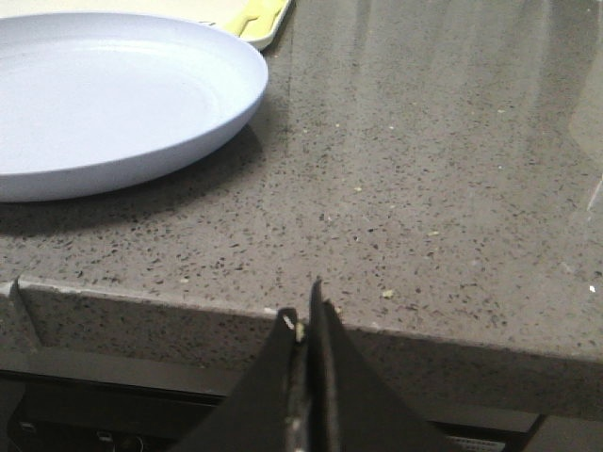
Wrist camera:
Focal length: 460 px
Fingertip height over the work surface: 4 cm
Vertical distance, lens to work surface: 13 cm
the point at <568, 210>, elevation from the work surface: 0 cm
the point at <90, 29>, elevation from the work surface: 2 cm
